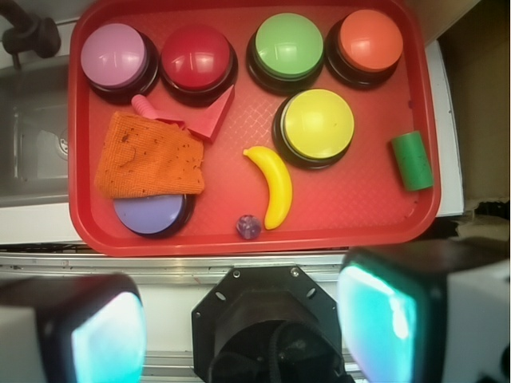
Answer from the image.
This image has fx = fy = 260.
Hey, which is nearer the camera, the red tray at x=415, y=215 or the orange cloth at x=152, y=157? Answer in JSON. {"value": "orange cloth"}
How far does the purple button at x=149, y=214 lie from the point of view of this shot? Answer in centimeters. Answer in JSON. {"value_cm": 25.9}
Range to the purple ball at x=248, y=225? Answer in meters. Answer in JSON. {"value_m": 0.268}
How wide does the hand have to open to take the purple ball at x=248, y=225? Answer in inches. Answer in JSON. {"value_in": 1.0}
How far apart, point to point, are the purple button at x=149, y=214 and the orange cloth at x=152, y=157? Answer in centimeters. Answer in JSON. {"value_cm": 5.9}
